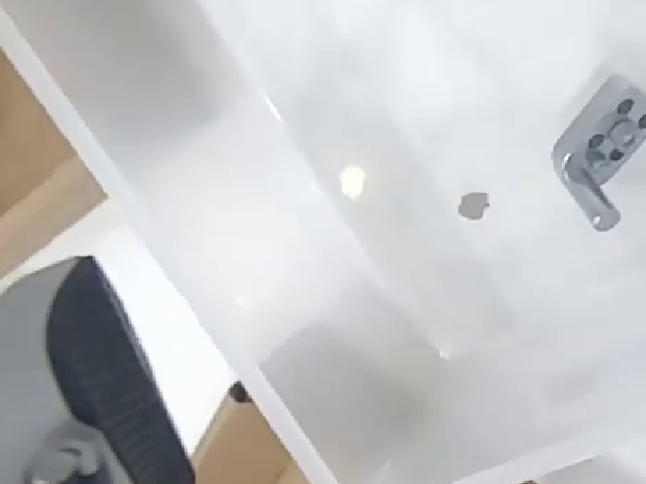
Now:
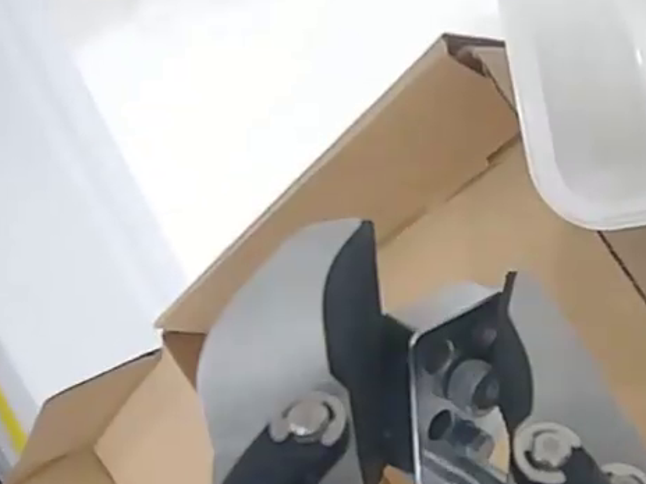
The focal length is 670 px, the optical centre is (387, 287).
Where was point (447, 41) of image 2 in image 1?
[235, 402]
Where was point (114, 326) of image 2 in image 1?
out of view
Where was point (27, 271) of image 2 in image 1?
out of view
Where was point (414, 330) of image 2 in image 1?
out of view
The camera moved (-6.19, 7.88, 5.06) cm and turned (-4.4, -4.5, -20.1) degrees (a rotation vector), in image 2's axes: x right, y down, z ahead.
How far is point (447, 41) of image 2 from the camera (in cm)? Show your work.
Same point in image 1: (235, 402)
Lens distortion: small
With the camera's turn undone = (235, 402) rotated by (4.4, 4.5, 20.1) degrees = (269, 301)
Disparity in y = 301 - 41 = 260 px
Pixels from centre = 301 - 287 = 14 px
Depth = (focal length * move down - pixels from centre * move ahead) / disparity = (670 * 7.88 - 14 * 5.06) / 260 = (5279.6 - 70.84) / 260 = 5208.76 / 260 = 20.0 cm
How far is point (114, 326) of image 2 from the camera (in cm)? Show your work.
Same point in image 1: out of view, so can't triangulate
Estimated depth ~ 142.9 cm
